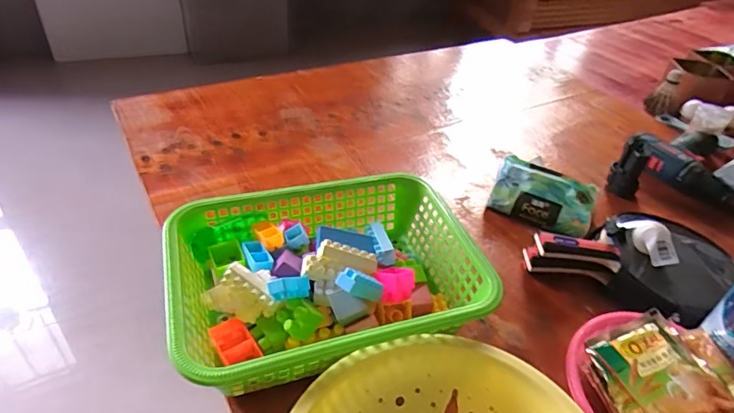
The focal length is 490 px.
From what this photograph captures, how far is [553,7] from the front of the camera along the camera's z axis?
7.389 ft

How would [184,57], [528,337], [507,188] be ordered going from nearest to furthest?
1. [528,337]
2. [507,188]
3. [184,57]

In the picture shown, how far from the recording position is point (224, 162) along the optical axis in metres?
0.72

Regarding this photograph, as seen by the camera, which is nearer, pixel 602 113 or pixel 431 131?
pixel 431 131

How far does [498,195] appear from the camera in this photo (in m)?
0.66

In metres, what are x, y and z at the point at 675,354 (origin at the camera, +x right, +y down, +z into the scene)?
(0.279, 0.134, 0.431)

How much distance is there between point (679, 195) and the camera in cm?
73.3

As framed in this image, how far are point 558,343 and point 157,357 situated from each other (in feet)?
2.89

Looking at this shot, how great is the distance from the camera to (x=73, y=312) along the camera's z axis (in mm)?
1122

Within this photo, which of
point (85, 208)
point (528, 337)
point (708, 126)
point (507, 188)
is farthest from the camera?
point (85, 208)

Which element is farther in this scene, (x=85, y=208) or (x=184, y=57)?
(x=184, y=57)

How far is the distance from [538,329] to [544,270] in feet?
0.29

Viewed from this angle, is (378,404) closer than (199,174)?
Yes

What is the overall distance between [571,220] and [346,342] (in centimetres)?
37.0

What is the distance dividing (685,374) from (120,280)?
116.9 cm

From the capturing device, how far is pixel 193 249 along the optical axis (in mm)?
512

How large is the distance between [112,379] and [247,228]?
72.8 centimetres

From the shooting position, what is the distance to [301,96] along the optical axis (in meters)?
0.88

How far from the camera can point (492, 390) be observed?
42.9 centimetres

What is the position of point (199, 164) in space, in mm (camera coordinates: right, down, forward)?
(-242, -61, 710)

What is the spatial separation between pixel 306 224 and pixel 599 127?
2.076ft

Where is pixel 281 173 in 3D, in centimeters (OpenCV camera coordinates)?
(-12.2, -4.8, 70.0)

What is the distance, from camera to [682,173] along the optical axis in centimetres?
73.3
